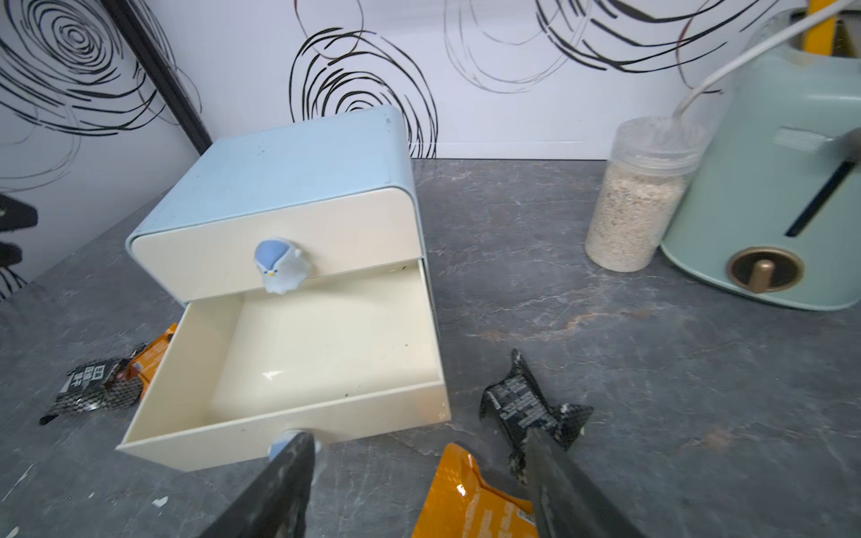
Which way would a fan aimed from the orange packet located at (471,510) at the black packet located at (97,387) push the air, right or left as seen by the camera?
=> left
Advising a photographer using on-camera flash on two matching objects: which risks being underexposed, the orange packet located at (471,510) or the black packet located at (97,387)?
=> the black packet
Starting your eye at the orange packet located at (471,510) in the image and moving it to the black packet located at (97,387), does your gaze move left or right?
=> left
